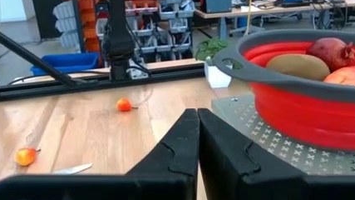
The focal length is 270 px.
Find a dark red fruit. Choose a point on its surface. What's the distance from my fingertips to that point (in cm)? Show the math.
Where the fingertips would meet: at (195, 119), depth ≈ 10.9 cm
Dark red fruit: at (331, 52), depth ≈ 31.7 cm
Ahead = object depth - fingertip depth = 31.7 - 10.9 = 20.8 cm
Right of the fingertips ≈ 18.1 cm
Down from the fingertips ≈ -4.3 cm
Straight-line distance = √(ahead² + right² + down²) = √(20.8² + 18.1² + (-4.3)²) = 27.9 cm
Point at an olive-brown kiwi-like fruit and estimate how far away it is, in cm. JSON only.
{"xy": [298, 66], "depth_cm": 30.3}
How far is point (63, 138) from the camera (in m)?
0.58
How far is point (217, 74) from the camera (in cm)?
75.2
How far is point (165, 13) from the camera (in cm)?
250.2
